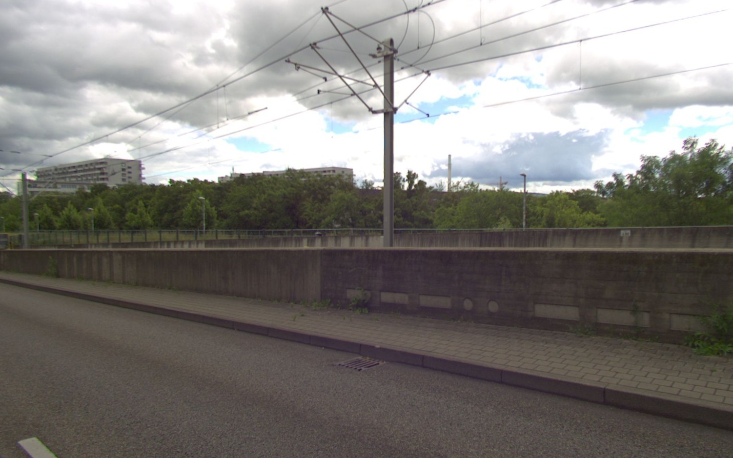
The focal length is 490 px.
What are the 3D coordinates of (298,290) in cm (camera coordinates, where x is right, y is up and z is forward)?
(-131, -117, 951)

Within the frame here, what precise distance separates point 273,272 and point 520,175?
1663 centimetres

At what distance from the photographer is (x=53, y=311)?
11.5 meters

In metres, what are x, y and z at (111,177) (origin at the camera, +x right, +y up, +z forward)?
(-14.72, 2.92, 29.05)

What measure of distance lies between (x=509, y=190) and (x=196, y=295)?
3705cm

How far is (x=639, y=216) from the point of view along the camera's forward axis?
22257 mm

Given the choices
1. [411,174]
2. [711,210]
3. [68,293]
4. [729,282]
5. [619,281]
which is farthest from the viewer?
[411,174]

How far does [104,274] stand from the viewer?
16196 mm

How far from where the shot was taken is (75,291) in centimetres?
1467

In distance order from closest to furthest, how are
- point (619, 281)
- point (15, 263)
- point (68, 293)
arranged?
point (619, 281) → point (68, 293) → point (15, 263)

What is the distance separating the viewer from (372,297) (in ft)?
27.0

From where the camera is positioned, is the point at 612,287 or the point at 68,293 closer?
the point at 612,287

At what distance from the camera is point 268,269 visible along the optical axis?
10.2 meters

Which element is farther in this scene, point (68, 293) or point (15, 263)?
point (15, 263)

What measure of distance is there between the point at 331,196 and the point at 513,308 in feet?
231

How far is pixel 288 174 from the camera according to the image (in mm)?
77729

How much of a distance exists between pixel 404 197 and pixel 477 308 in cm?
6218

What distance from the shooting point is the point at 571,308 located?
600 centimetres

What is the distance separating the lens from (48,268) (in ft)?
66.2

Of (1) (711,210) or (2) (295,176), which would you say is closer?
(1) (711,210)

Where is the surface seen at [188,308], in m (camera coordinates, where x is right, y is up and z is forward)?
(-3.59, -1.57, 10.04)

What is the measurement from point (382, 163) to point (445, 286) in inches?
334

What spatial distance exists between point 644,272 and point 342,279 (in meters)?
4.89
